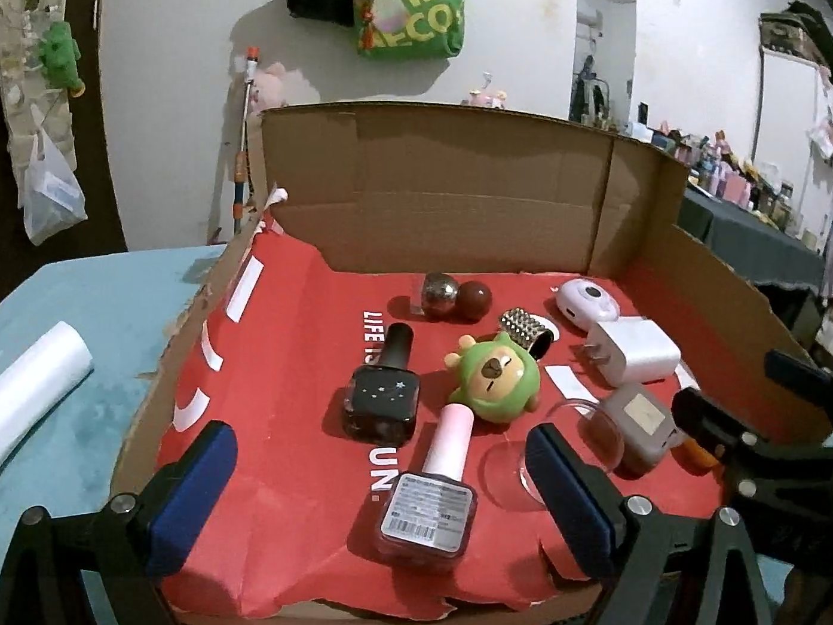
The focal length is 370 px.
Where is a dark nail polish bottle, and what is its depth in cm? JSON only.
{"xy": [380, 406], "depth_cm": 16.3}
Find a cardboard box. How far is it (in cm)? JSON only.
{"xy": [393, 188], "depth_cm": 26.4}
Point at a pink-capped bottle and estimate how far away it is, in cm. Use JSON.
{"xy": [423, 530], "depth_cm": 11.4}
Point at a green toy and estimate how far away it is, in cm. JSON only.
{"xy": [499, 376], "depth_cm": 16.2}
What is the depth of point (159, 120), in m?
1.007
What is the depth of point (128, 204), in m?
1.176
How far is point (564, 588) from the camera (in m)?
0.102
